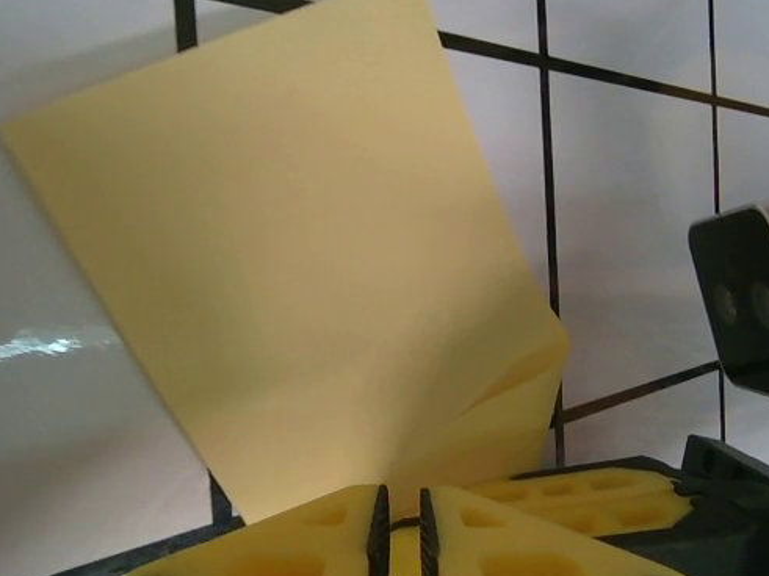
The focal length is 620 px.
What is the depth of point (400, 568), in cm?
12.7
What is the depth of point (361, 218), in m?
0.13
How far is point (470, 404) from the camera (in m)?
0.15
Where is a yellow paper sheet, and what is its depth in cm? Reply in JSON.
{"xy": [271, 199], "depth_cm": 12.1}
